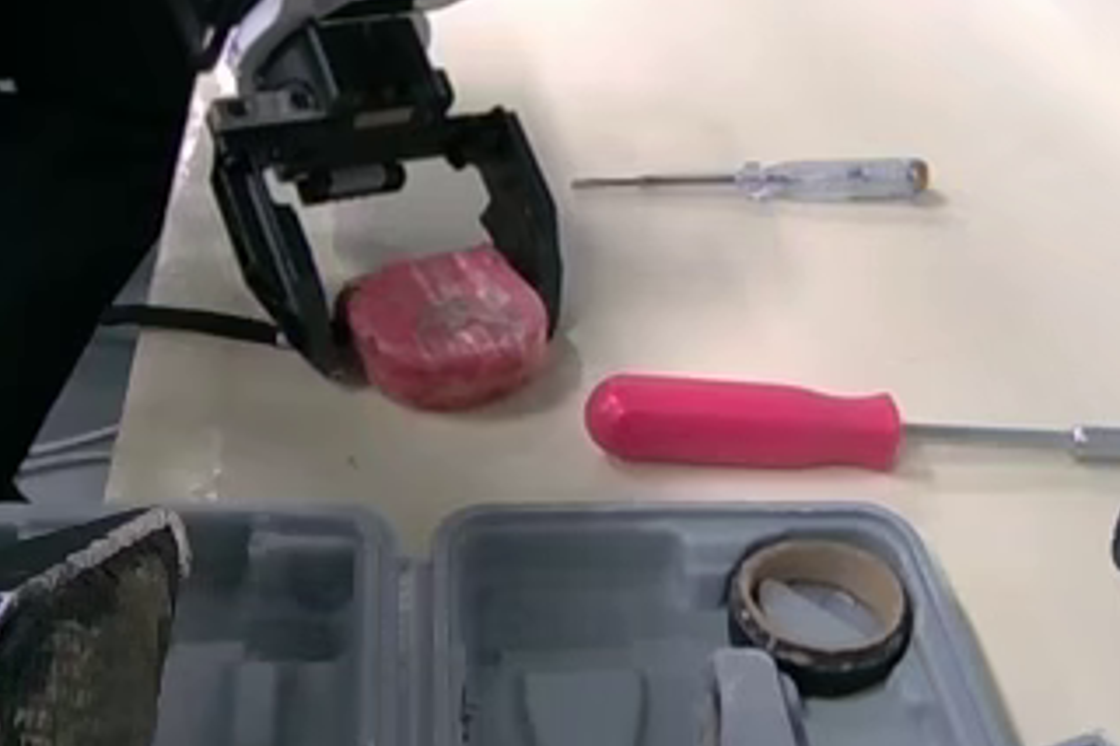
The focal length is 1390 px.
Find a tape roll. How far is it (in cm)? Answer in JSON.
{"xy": [782, 583], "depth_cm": 33.0}
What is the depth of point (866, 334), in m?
0.431
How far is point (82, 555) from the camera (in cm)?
8.3
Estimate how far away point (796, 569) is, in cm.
33.0
